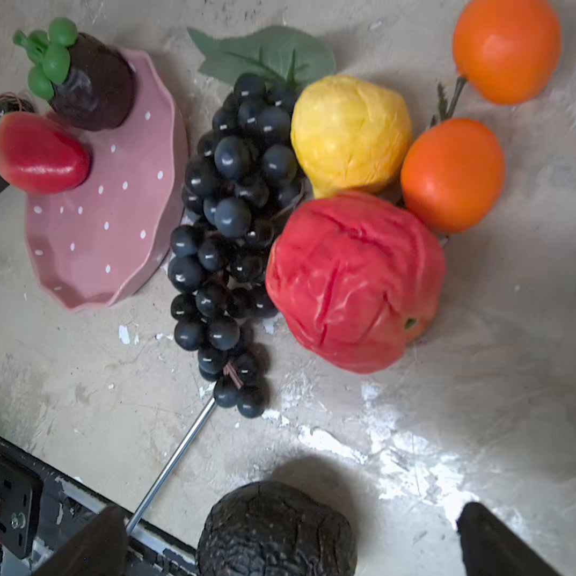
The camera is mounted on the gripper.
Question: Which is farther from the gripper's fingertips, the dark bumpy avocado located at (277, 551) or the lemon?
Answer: The lemon

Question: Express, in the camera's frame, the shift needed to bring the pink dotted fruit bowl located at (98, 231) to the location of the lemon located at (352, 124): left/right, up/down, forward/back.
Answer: Right: 185 millimetres, up: 8 millimetres and back: 149 millimetres

